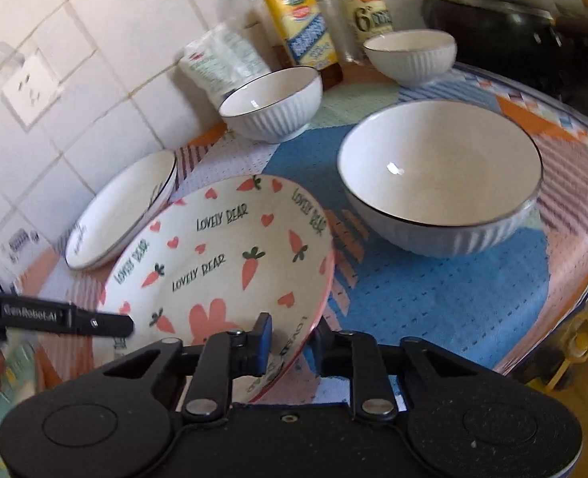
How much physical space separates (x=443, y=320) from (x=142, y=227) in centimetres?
27.7

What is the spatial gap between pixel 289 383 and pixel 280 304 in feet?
0.15

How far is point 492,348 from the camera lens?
12.5 centimetres

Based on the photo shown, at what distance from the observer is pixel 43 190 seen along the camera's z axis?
0.37m

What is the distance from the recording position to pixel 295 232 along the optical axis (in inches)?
7.82

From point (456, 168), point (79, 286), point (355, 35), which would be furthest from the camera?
point (355, 35)

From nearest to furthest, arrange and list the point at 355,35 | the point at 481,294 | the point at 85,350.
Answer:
the point at 481,294, the point at 85,350, the point at 355,35

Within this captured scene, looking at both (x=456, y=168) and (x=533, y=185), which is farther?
(x=456, y=168)

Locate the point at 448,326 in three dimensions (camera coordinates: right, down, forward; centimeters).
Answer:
(8.2, 4.5, 13.7)

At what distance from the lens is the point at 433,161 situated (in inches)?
6.98

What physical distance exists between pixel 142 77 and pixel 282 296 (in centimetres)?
38.9

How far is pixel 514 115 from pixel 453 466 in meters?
0.32

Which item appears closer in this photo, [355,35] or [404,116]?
[404,116]

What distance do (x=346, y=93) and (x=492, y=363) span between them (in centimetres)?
35.4

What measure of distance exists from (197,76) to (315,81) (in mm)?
185

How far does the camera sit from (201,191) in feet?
0.82

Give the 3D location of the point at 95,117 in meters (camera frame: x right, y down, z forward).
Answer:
(-0.301, -0.190, 0.353)

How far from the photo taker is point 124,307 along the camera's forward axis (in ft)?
0.71

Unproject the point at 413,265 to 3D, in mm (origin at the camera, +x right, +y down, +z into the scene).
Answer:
(72, 15, 168)

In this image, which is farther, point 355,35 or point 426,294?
point 355,35

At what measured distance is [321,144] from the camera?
29.2cm

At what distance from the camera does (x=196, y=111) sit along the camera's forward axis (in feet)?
1.36

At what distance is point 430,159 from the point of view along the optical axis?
0.18 metres
